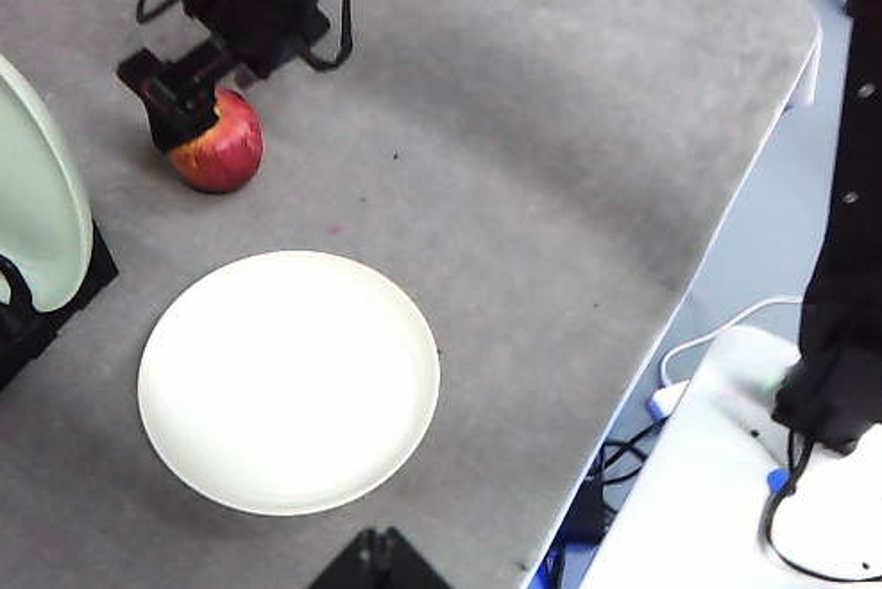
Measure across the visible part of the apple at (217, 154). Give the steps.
True size ≈ 7.4 cm
Edge pixels: (193, 187), (253, 109)
Size in pixels = √((253 - 193)² + (187 - 109)²) = 98 px
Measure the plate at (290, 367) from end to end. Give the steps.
True size ≈ 20.4 cm
Edge pixels: (138, 383), (439, 383)
Size in pixels = 439 - 138 = 301 px
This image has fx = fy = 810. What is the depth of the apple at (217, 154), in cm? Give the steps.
Distance from the camera = focal length · true size / size in pixels = 810 · 7.4 / 98 = 61.2 cm
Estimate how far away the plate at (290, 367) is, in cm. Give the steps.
Distance from the camera = focal length · true size / size in pixels = 810 · 20.4 / 301 = 54.9 cm
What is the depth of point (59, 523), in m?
0.522
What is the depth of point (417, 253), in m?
0.618
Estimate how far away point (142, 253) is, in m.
0.618
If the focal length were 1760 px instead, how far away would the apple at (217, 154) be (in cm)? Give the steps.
Distance from the camera = focal length · true size / size in pixels = 1760 · 7.4 / 98 = 132.9 cm
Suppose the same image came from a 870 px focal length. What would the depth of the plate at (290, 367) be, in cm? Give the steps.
Distance from the camera = focal length · true size / size in pixels = 870 · 20.4 / 301 = 59.0 cm
